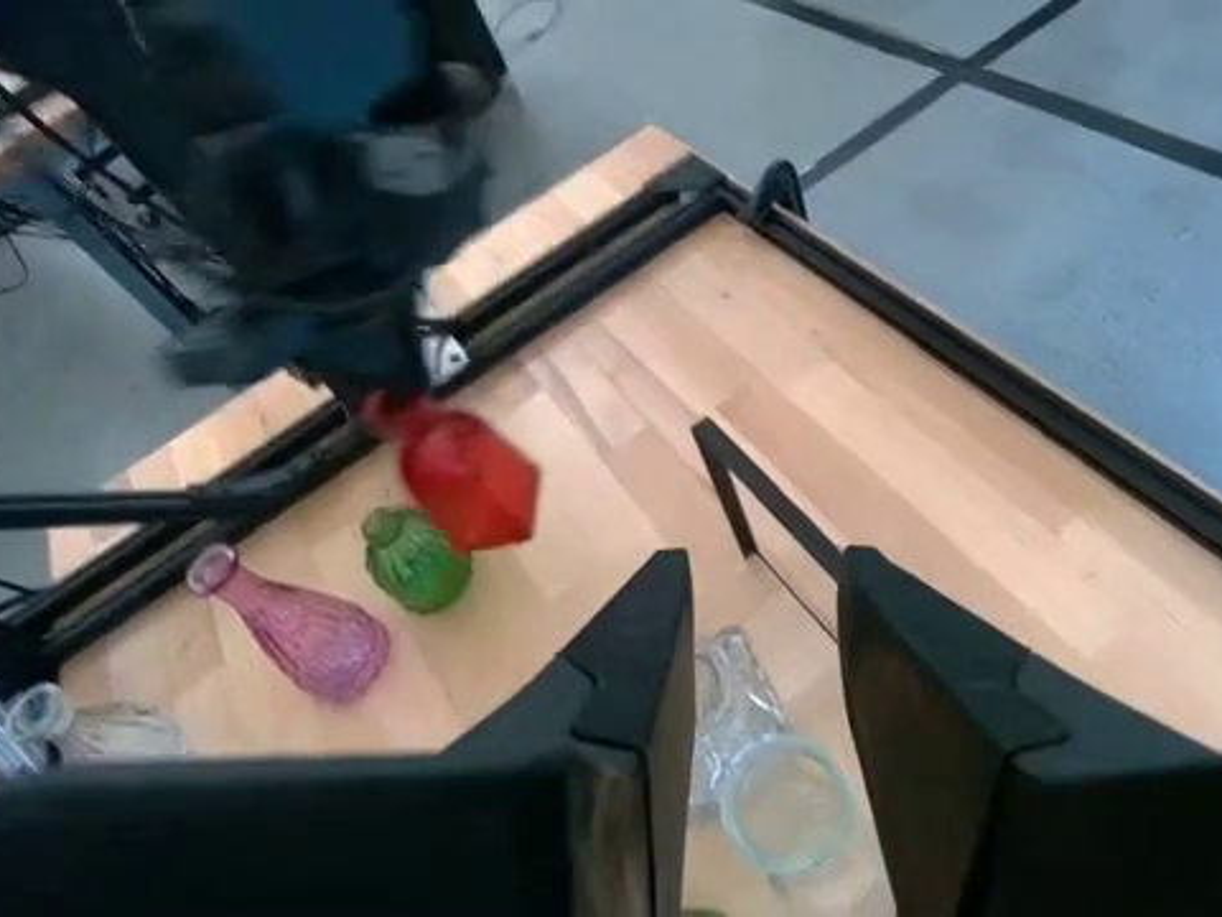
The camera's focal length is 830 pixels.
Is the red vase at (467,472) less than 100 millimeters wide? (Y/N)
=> Y.
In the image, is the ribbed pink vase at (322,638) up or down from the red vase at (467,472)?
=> Down.
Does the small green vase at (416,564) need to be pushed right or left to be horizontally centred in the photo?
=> Right.
